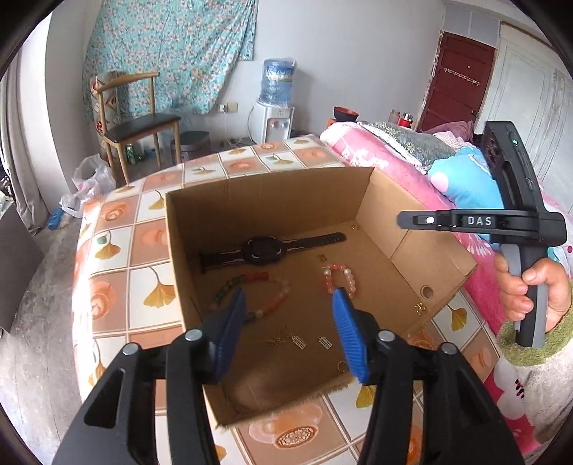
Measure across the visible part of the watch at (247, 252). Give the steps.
True span: about 18.3 cm
Endpoints: (199, 258), (338, 242)
Apparent span = sqrt((338 - 199)^2 + (258 - 242)^2) = 140 px
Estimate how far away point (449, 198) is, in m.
0.387
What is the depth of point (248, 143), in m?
1.505
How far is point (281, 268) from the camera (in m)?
0.258
